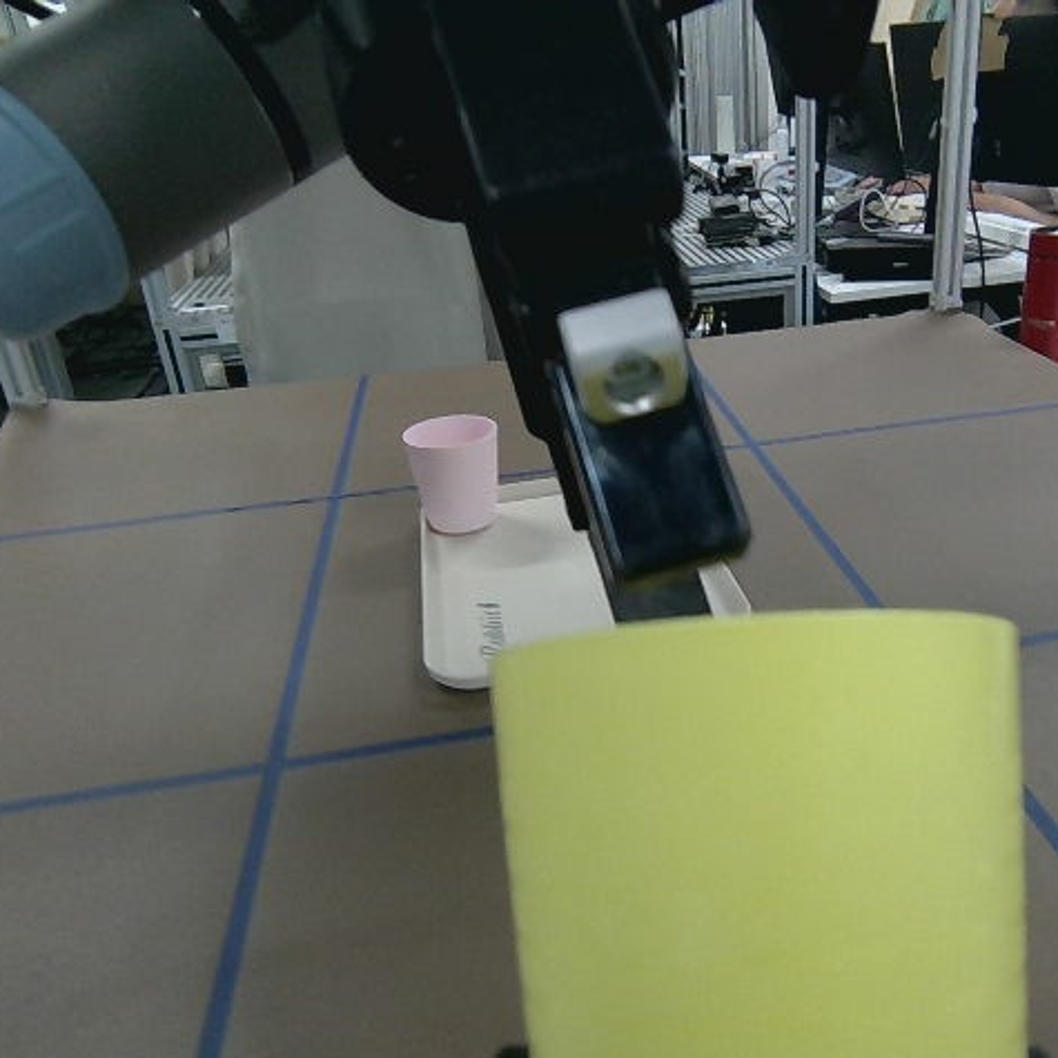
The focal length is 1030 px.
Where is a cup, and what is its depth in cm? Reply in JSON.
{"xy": [448, 446], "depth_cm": 88.2}
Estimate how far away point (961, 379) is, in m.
1.171
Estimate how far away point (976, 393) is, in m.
1.121
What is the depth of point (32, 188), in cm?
24.0
